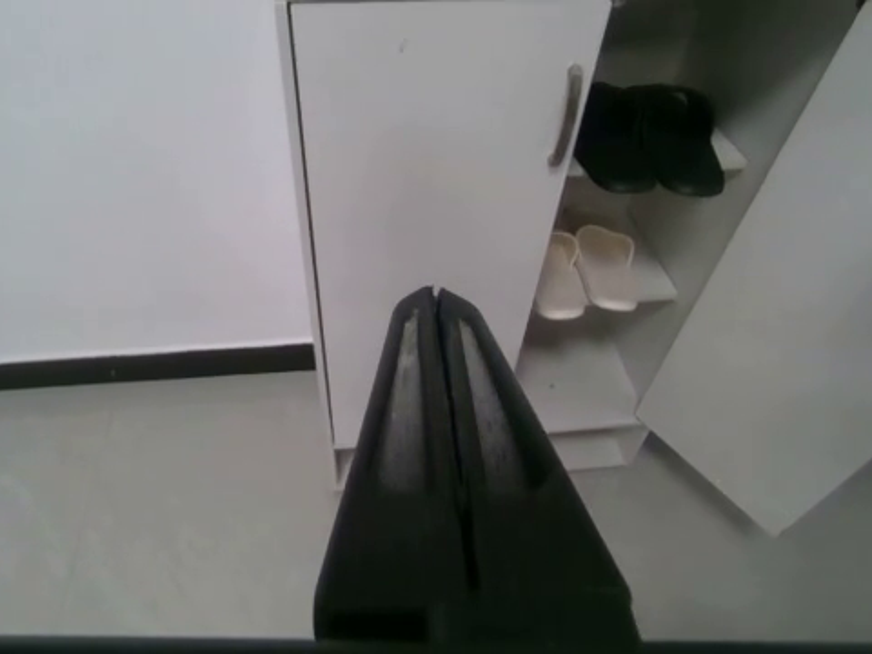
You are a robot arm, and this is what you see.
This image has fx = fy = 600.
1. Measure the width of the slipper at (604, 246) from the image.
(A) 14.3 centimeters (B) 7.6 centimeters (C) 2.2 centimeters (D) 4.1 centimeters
B
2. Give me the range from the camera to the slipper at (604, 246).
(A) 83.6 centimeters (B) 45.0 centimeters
A
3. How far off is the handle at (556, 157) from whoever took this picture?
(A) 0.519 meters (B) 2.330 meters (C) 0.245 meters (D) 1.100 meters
A
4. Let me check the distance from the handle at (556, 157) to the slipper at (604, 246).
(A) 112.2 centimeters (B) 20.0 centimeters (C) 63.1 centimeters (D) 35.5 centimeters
D
